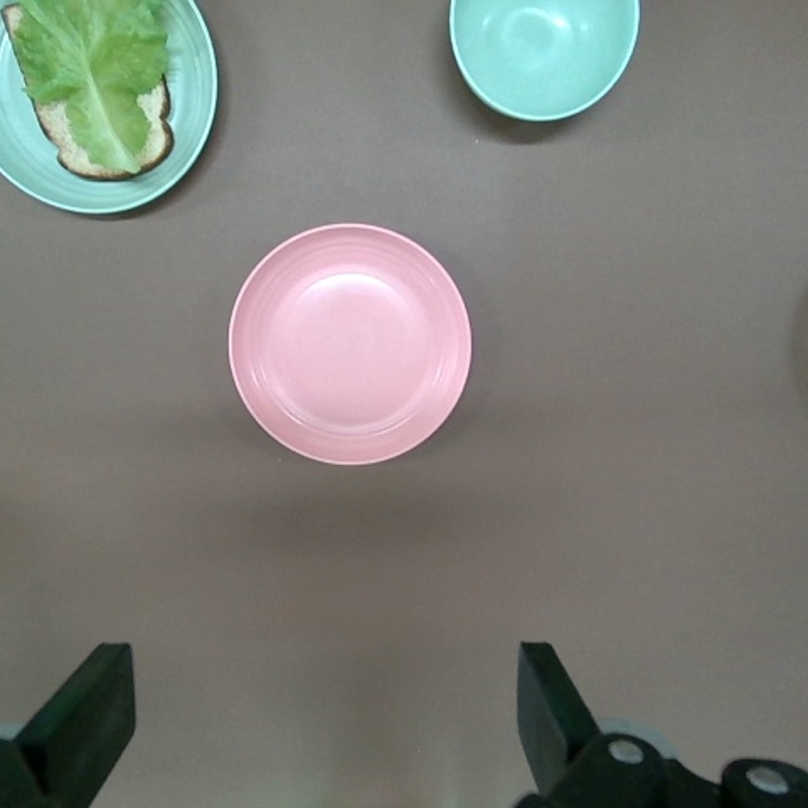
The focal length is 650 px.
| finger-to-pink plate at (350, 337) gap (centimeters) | 41.0 |
